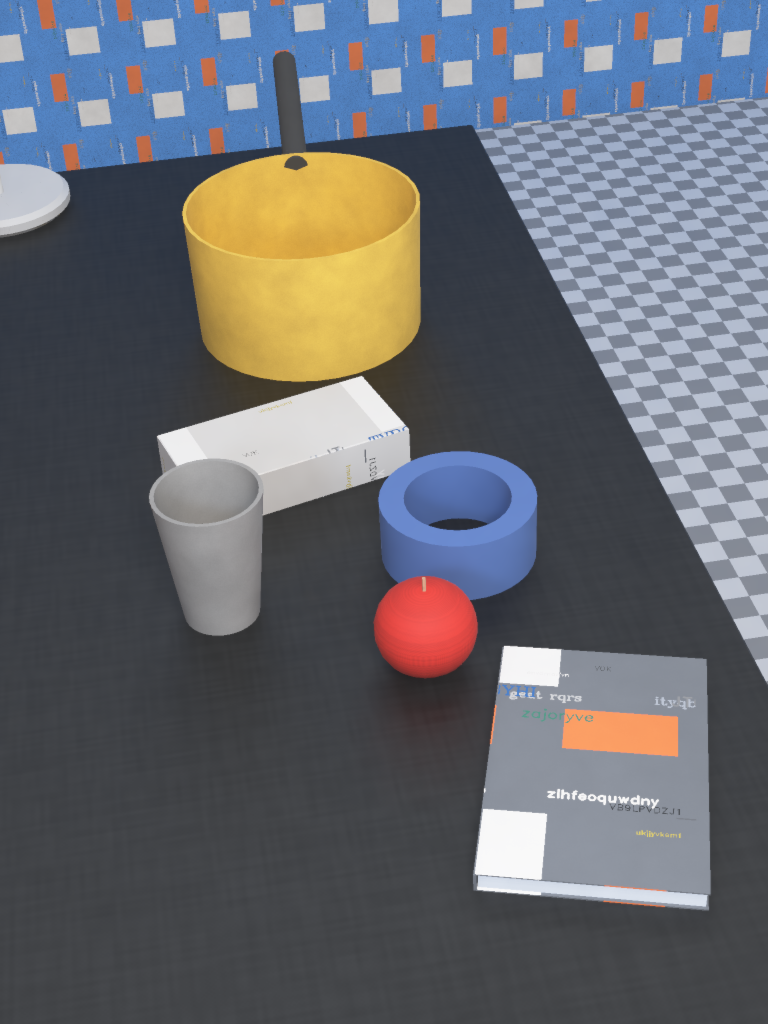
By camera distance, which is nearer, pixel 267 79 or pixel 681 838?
pixel 681 838

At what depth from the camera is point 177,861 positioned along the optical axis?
3.120ft

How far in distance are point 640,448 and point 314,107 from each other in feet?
8.448

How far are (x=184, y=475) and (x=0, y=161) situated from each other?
107.38 inches

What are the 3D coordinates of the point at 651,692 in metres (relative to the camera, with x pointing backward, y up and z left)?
(-1.026, -0.114, -0.169)

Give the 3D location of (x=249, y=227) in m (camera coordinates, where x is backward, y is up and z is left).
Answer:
(-1.466, 0.257, 0.121)

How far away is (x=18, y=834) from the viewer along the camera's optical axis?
0.973m

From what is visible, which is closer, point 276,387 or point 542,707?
point 542,707

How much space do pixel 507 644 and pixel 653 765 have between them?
0.152 m

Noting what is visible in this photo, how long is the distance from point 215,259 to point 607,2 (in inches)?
101.32

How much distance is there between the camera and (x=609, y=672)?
1042 millimetres

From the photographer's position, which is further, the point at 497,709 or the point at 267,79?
the point at 267,79

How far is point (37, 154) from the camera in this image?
11.873 feet

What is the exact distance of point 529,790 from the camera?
96.4 centimetres

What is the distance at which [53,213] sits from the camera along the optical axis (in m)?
1.606

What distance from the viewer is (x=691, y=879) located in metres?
0.906

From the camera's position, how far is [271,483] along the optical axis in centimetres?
120.0
